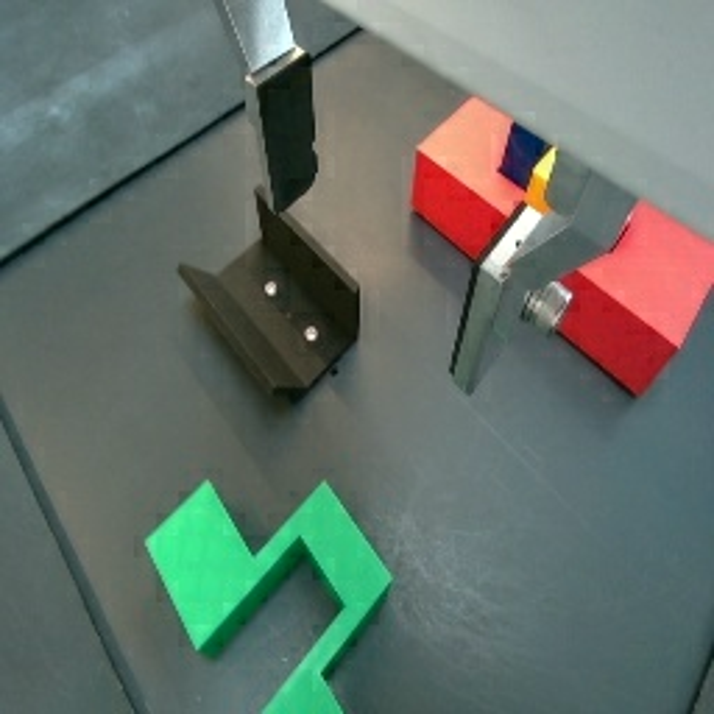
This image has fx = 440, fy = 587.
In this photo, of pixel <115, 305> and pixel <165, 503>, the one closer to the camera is pixel <165, 503>.
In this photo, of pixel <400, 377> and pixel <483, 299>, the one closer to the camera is pixel <483, 299>.
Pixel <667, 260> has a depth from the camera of 0.32 metres.
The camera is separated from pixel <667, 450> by 0.32 metres.
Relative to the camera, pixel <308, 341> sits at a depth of 0.35 metres.
